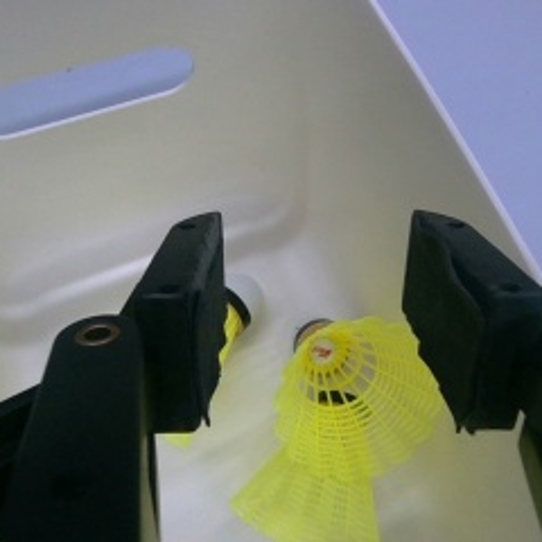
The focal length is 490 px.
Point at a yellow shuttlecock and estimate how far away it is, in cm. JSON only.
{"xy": [357, 398], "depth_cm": 23.9}
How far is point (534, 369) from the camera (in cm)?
8.0
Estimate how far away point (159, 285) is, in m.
0.082
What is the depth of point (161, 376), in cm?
8.2
